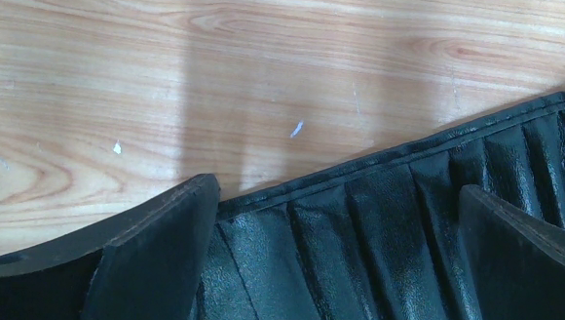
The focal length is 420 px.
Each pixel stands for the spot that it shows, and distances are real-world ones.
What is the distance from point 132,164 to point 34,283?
9.4 centimetres

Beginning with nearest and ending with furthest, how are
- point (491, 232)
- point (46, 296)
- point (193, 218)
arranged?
point (46, 296)
point (491, 232)
point (193, 218)

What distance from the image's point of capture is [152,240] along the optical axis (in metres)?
0.11

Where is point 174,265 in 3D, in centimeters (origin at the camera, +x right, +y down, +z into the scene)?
(-2.9, 2.8, 12.0)

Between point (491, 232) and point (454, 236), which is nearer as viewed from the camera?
point (491, 232)

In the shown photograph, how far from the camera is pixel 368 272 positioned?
0.492 feet

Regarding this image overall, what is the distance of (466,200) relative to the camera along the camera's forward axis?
0.435 ft

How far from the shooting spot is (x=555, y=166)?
0.14 meters

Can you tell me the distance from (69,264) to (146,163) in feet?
0.27

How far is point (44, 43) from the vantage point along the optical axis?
15.3cm

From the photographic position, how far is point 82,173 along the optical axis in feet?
0.53

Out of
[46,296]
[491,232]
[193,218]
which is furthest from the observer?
[193,218]

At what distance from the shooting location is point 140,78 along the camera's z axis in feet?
0.50

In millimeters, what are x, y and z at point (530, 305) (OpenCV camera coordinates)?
(55, 32, 88)

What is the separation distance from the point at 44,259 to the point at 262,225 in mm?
80

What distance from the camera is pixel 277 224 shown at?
5.97 inches

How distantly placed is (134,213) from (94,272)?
29 millimetres

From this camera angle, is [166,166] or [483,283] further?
[166,166]

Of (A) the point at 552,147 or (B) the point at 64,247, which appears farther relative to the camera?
(A) the point at 552,147

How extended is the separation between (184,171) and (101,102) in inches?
1.45

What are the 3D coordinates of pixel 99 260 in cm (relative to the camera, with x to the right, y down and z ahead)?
(-3.4, 1.9, 8.5)

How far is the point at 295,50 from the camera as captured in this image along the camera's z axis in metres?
0.14

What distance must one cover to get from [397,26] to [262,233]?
0.09m
